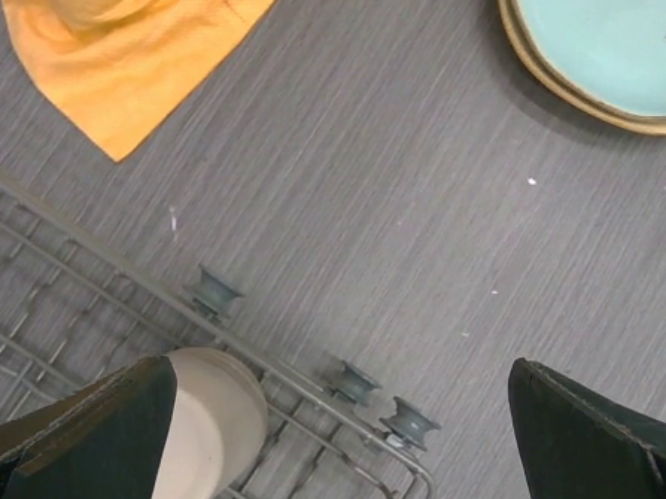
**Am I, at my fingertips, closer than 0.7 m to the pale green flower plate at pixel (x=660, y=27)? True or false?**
true

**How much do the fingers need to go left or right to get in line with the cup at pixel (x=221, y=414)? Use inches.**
2.0 in left.

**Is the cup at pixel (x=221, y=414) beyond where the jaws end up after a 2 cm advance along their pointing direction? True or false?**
true

